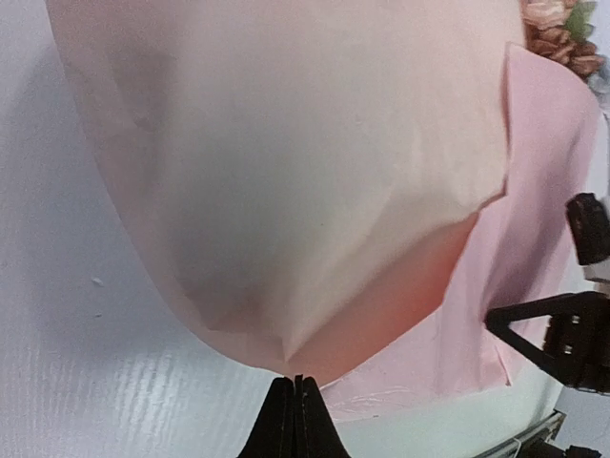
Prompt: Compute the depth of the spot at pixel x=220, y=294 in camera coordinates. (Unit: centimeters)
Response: 12.6 centimeters.

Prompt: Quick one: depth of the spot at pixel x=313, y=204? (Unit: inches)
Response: 5.6 inches.

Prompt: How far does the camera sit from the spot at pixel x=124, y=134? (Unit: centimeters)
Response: 10.4 centimeters.

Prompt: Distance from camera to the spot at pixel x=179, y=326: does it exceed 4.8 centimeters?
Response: Yes.

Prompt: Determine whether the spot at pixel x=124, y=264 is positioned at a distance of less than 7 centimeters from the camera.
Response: No.

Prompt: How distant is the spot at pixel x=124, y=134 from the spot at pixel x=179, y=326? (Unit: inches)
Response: 3.0 inches.

